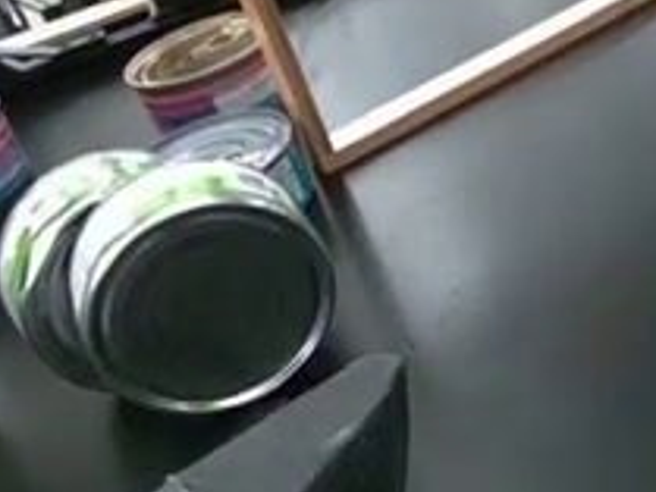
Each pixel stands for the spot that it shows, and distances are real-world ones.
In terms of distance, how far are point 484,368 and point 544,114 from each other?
0.181 m

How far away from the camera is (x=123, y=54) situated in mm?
764

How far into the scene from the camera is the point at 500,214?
430 millimetres

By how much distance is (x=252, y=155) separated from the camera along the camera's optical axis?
0.476 meters

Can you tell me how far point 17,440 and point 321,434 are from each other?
35.2cm

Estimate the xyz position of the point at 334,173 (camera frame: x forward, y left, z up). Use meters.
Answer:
(0.512, -0.005, 0.036)

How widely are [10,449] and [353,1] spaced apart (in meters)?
0.415

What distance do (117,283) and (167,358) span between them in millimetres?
34

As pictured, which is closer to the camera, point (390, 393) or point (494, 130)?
point (390, 393)

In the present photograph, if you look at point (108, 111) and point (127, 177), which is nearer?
point (127, 177)

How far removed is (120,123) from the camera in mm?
661

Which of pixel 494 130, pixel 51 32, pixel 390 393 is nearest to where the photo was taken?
pixel 390 393

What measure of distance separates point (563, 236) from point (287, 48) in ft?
0.529

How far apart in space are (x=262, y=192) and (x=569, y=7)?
30.7 centimetres

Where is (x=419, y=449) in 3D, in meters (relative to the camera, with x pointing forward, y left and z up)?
(0.331, -0.030, -0.066)

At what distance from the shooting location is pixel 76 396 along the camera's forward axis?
425 mm

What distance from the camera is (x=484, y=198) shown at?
1.455 feet

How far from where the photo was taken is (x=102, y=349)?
1.148ft

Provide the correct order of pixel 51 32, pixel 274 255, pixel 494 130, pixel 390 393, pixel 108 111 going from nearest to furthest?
pixel 390 393 < pixel 274 255 < pixel 494 130 < pixel 108 111 < pixel 51 32

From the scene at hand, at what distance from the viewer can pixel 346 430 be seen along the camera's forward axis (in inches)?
3.38

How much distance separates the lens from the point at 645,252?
14.63 inches

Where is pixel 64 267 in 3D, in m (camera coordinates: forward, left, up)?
(0.363, 0.085, -0.007)

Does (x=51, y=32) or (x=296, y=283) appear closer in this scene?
(x=296, y=283)
